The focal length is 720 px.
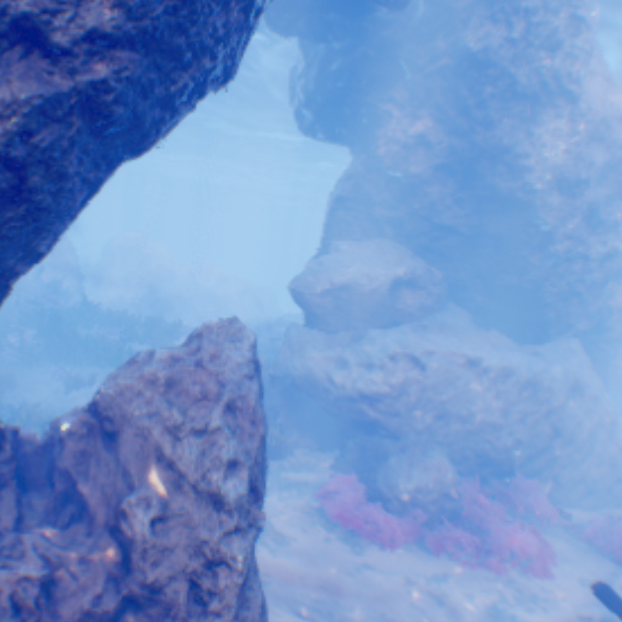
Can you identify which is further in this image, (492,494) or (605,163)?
(605,163)

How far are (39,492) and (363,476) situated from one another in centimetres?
848

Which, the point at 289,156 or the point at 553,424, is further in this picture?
the point at 289,156

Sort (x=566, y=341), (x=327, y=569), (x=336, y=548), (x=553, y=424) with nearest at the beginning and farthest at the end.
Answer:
(x=327, y=569) < (x=336, y=548) < (x=553, y=424) < (x=566, y=341)

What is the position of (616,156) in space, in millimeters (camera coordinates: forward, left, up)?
(17634, -6969, 3671)

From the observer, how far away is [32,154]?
5.64 meters

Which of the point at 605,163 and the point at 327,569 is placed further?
the point at 605,163

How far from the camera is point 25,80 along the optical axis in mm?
5368

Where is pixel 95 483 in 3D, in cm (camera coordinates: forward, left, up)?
(747, 228, -178)

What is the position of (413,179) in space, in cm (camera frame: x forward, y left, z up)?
(1774, -238, 325)

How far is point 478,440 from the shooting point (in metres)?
16.2

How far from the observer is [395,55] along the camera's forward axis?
1689 cm

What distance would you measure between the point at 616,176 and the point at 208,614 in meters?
15.0

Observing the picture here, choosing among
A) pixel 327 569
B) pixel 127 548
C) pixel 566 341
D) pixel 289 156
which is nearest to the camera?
pixel 127 548

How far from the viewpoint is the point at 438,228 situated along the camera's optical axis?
727 inches

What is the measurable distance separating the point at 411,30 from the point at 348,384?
26.7ft

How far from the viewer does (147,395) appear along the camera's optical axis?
7.31m

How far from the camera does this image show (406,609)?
38.5ft

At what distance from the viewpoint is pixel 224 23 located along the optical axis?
6512mm

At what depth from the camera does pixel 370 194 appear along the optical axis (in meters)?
18.9

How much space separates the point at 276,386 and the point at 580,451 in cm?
699

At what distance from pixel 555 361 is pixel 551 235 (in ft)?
9.35

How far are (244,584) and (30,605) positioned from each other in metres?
2.11
